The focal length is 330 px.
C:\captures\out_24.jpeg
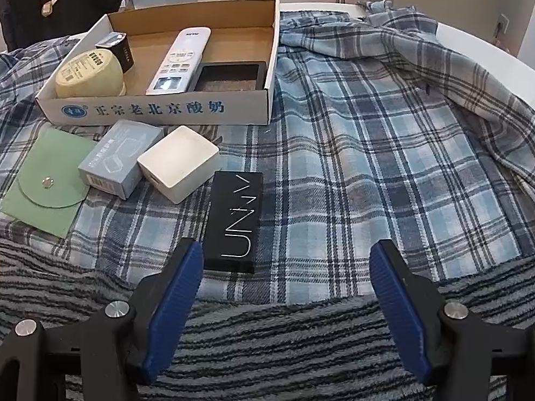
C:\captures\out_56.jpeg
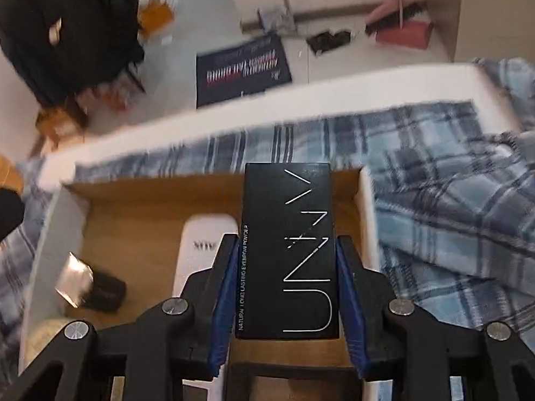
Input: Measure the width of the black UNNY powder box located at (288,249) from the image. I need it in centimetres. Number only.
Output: 3.3
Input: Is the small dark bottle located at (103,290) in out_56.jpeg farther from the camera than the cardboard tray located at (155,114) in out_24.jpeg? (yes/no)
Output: no
